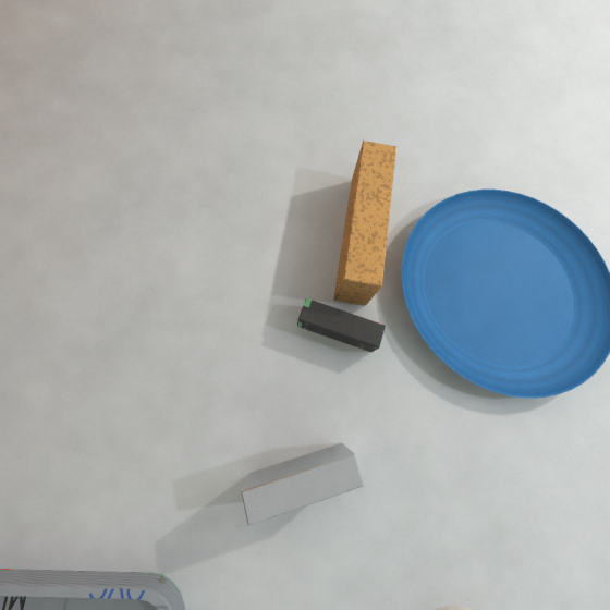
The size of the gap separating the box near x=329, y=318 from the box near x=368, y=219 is 1.4 cm.
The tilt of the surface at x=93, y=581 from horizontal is 90 degrees.
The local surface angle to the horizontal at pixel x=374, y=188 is 0 degrees.
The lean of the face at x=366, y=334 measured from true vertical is 89 degrees.
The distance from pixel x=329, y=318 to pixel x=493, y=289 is 15.4 cm.
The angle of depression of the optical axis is 74 degrees.
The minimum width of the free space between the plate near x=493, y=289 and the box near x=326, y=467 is 9.8 cm.
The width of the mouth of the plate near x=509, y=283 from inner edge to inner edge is 18.2 cm.
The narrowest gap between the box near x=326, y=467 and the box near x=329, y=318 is 7.3 cm.
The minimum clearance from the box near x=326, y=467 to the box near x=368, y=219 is 11.1 cm.
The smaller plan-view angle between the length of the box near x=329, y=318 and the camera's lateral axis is 19 degrees.
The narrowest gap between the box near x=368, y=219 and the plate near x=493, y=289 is 2.3 cm.
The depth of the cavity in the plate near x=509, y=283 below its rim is 1.4 cm.
